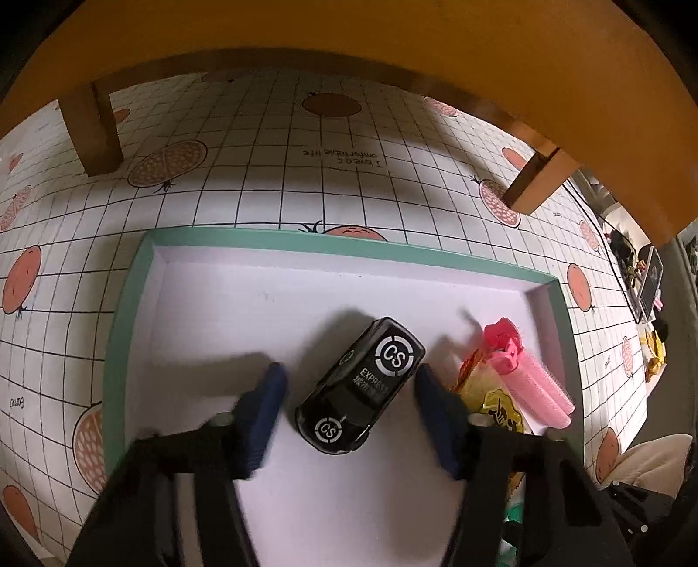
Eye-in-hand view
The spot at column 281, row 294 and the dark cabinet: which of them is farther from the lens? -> No dark cabinet in view.
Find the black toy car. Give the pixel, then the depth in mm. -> column 362, row 386, 108 millimetres
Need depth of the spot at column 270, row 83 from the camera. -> 245 millimetres.
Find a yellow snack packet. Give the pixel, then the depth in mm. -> column 493, row 393, 122 millimetres
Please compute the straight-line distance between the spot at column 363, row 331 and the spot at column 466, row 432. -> 84 millimetres.
